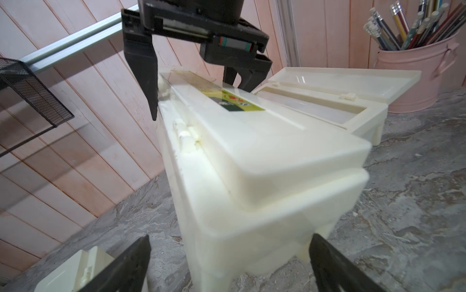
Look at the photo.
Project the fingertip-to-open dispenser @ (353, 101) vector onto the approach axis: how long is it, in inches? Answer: 8.9 inches
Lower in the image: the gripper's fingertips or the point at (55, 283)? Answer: the point at (55, 283)
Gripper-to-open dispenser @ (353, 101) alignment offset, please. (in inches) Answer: 8.5 inches to the right / 1.1 inches up
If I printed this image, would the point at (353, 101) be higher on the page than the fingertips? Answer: yes
